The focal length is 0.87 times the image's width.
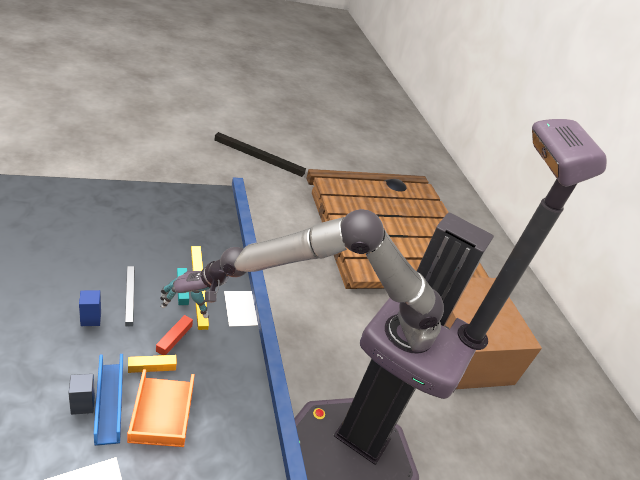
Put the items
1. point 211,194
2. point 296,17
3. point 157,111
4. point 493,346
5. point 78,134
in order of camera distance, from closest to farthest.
1. point 211,194
2. point 493,346
3. point 78,134
4. point 157,111
5. point 296,17

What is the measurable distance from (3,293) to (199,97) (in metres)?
3.170

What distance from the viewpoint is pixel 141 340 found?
4.979 feet

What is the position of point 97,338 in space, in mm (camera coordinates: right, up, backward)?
(-595, -263, -1491)

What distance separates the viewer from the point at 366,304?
10.054ft

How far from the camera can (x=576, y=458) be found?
259.5 cm

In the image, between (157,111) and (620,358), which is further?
(157,111)

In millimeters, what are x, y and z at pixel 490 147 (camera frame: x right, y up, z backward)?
(1257, 682, -4111)

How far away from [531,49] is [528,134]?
0.562 meters

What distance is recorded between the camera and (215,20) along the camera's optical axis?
5.761m

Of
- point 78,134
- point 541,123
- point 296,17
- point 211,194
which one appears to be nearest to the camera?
point 541,123

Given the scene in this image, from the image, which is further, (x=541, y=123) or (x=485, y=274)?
(x=485, y=274)

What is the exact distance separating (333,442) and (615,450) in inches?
59.56

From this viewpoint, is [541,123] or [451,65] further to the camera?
[451,65]

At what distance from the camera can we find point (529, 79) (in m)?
3.714

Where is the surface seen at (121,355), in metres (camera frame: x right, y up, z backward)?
(-0.501, -0.292, -1.408)

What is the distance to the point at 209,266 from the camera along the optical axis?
1420mm

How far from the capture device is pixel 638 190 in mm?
2889

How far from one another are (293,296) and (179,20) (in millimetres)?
3783

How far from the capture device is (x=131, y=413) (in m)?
1.351

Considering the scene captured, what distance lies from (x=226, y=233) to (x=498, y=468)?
1.606m

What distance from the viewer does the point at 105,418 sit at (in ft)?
4.324

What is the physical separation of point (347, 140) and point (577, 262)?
196.7 centimetres
